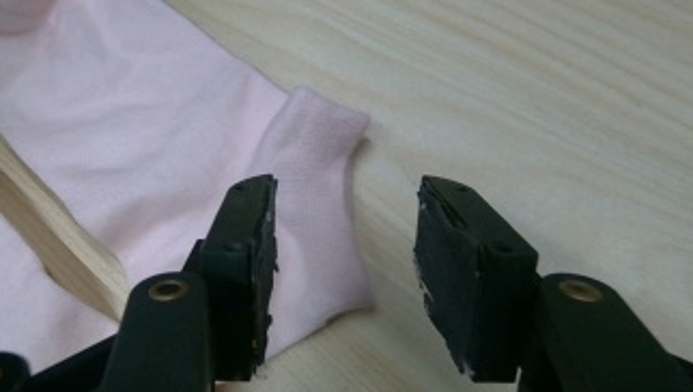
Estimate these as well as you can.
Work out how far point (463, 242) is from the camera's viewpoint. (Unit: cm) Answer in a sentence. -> In this image, the depth of point (463, 242) is roughly 8.0cm.
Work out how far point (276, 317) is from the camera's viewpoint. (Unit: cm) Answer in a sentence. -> In this image, the depth of point (276, 317) is roughly 14.2cm.
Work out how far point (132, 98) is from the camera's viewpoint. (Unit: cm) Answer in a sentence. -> In this image, the depth of point (132, 98) is roughly 17.0cm.
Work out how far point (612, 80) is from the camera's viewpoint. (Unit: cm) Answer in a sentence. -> In this image, the depth of point (612, 80) is roughly 15.6cm.
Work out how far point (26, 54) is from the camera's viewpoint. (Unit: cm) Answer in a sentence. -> In this image, the depth of point (26, 54) is roughly 18.1cm.
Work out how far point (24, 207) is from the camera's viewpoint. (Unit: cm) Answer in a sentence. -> In this image, the depth of point (24, 207) is roughly 16.0cm.
